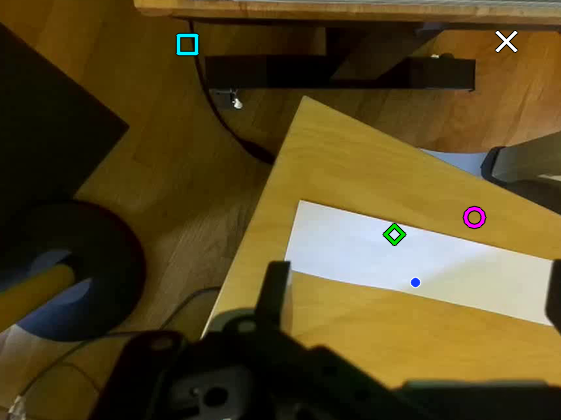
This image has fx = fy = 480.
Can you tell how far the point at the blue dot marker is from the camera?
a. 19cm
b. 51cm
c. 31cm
b.
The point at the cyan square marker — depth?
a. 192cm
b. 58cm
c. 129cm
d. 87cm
c.
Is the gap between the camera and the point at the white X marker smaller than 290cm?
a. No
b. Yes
b.
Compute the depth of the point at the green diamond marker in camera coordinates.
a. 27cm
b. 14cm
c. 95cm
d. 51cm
d.
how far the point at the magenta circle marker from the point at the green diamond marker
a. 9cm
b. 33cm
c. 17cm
a.
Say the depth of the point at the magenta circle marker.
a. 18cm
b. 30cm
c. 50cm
c.
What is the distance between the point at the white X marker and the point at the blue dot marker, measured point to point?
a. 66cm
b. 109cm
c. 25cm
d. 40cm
b.
